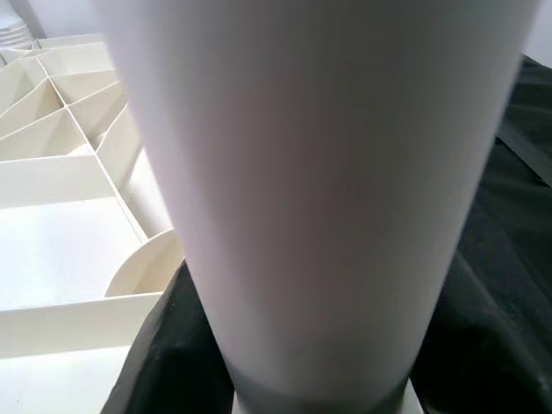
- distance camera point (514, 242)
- 0.199 m
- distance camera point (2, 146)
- 0.256 m
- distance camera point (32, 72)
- 0.373 m
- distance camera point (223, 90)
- 0.040 m
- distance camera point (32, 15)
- 0.393 m
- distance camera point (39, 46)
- 0.405 m
